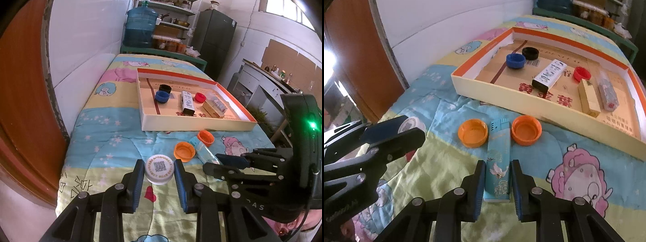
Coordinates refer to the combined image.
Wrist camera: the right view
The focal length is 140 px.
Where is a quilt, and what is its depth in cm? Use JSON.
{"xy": [581, 165], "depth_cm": 12.2}
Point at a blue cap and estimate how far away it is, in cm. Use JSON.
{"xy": [515, 61], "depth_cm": 20.9}
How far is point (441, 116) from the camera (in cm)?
16.3
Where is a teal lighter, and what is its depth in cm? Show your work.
Pixel: (498, 165)
Edges: (486, 159), (510, 160)
Span in pixels = √((510 - 486)² + (160 - 159)²) = 24 px
Physical span ≈ 2.1 cm
Depth = focal length × physical span / span in pixels = 140 × 2.1 / 24 = 12.2 cm
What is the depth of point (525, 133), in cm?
14.4
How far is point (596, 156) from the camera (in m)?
0.12
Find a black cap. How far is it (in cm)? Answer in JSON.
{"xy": [530, 53], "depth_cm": 22.0}
